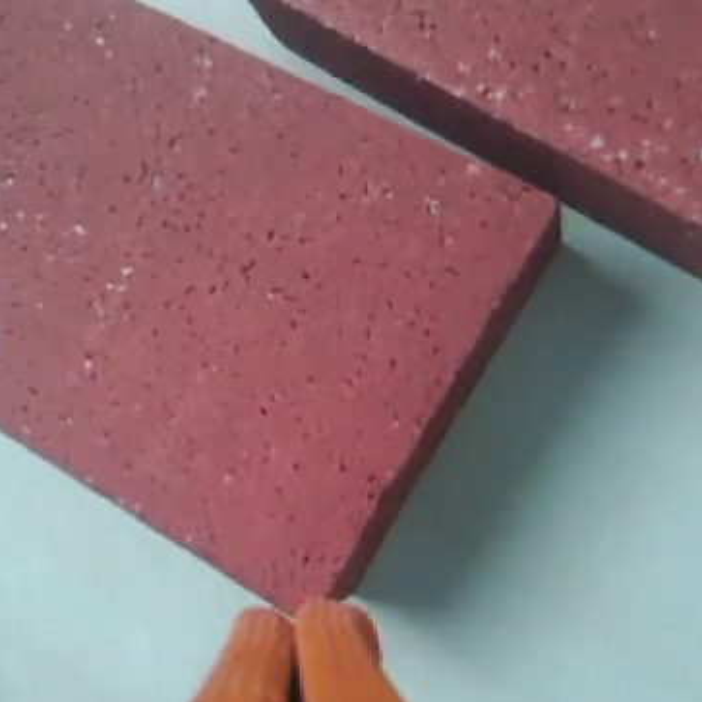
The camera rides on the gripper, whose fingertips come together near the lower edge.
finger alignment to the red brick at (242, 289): 1 cm left, 2 cm up
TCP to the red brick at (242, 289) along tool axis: 13 cm
